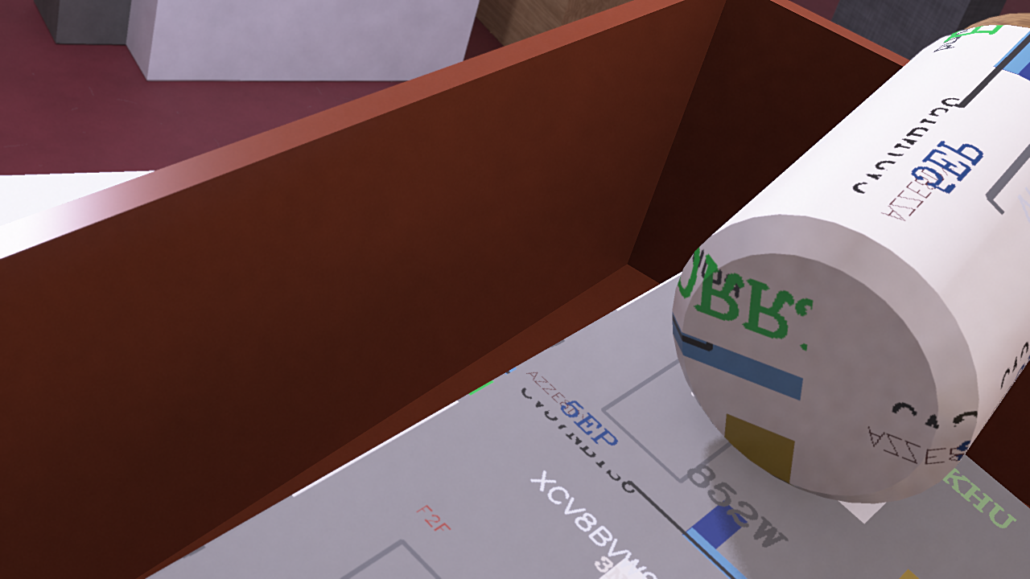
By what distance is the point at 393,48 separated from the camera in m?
2.286

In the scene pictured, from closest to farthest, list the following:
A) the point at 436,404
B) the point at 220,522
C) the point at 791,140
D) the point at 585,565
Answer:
the point at 585,565 → the point at 220,522 → the point at 436,404 → the point at 791,140

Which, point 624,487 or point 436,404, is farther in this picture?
point 436,404

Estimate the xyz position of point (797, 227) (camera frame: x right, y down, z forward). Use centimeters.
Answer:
(5.7, -1.3, 28.7)

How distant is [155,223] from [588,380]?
10.5cm

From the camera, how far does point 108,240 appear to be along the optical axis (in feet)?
0.896

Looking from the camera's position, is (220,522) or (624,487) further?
(220,522)

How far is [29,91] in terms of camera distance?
2.002 metres

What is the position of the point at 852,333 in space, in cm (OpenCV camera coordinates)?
(6.8, 0.9, 28.6)

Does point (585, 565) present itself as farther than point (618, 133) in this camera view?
No

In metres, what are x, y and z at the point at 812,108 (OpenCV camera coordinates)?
(0.100, -0.061, 0.476)

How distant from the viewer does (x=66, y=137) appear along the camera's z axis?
193.0 centimetres

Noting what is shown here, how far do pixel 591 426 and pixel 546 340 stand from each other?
6.58 inches

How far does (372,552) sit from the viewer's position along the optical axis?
27.0 cm

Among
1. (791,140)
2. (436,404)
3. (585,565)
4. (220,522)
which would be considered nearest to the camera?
(585,565)

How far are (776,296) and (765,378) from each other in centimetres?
2.1

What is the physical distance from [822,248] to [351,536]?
0.109 metres

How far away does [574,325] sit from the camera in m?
0.496

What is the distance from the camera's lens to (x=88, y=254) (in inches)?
10.65

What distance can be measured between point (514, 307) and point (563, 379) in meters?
0.143

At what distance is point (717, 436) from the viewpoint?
33.0 cm

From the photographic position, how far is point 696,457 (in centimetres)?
32.2

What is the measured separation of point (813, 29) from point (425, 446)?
23.9 centimetres
